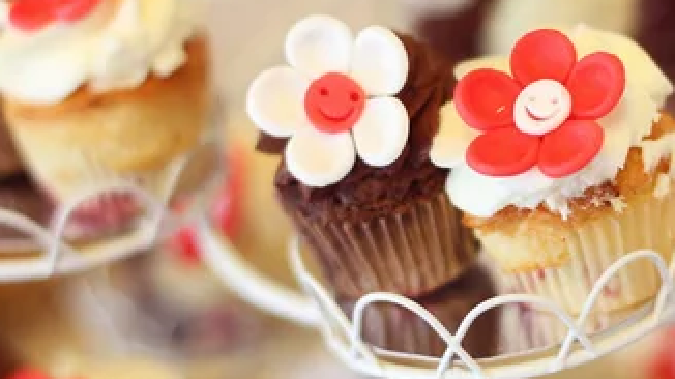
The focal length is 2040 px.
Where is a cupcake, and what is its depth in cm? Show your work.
Position in the image: (363, 162)
Edge pixels: (317, 17), (417, 332)
Span in pixels = sqrt((417 - 317)^2 + (332 - 17)^2) = 330 px
Physical span ≈ 6.8 cm
Depth = focal length * physical span / span in pixels = 2040 * 6.8 / 330 = 42.0 cm
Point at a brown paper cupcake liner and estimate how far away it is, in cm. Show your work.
Position in the image: (392, 249)
Edge pixels: (315, 255), (475, 245)
Span in pixels = sqrt((475 - 315)^2 + (255 - 245)^2) = 160 px
Physical span ≈ 3.4 cm
Depth = focal length * physical span / span in pixels = 2040 * 3.4 / 160 = 43.4 cm
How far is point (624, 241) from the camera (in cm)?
42.7
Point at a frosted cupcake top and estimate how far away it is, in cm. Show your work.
Position in the image: (551, 123)
Edge pixels: (433, 162), (667, 81)
Span in pixels = sqrt((667 - 433)^2 + (162 - 81)^2) = 248 px
Physical span ≈ 5.0 cm
Depth = focal length * physical span / span in pixels = 2040 * 5.0 / 248 = 41.1 cm
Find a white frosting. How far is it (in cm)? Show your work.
Position in the image: (597, 170)
Edge pixels: (446, 187), (673, 88)
Span in pixels = sqrt((673 - 446)^2 + (187 - 88)^2) = 248 px
Physical span ≈ 5.0 cm
Depth = focal length * physical span / span in pixels = 2040 * 5.0 / 248 = 41.1 cm
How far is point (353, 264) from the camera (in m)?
0.43
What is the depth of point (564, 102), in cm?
40.7
